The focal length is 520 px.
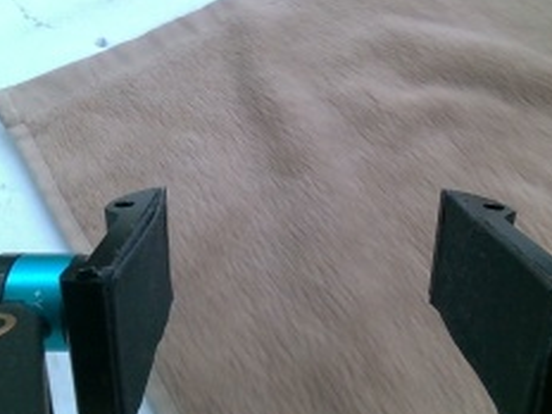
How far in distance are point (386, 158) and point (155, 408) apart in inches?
5.20

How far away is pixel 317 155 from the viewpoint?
217 millimetres

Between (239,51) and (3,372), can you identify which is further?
(239,51)

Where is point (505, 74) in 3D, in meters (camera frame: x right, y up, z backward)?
(0.105, 0.061, -0.241)

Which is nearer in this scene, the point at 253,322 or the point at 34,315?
the point at 34,315

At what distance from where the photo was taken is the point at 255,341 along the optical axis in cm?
17.4

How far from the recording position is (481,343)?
9.0 centimetres

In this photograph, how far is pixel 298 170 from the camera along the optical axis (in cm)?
21.2

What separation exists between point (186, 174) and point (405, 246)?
0.09m

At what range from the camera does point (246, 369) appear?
0.17 meters

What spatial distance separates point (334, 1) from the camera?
26.0 cm

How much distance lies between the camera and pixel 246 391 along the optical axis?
0.17 m

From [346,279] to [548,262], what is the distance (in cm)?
11.3

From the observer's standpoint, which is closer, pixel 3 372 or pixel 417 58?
pixel 3 372

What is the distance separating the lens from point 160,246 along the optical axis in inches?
3.73

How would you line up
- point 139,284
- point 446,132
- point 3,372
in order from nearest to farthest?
point 3,372
point 139,284
point 446,132

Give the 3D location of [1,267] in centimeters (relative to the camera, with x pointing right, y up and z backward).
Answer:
(-4.4, -1.0, -8.1)

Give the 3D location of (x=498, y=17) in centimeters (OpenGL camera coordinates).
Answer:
(11.1, 9.5, -26.1)

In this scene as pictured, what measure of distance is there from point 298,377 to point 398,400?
0.03 meters

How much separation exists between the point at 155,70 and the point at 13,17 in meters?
0.08

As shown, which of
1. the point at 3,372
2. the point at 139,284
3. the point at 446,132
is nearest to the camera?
the point at 3,372

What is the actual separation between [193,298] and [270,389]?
4.0 cm

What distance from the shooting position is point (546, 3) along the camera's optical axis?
0.886 feet
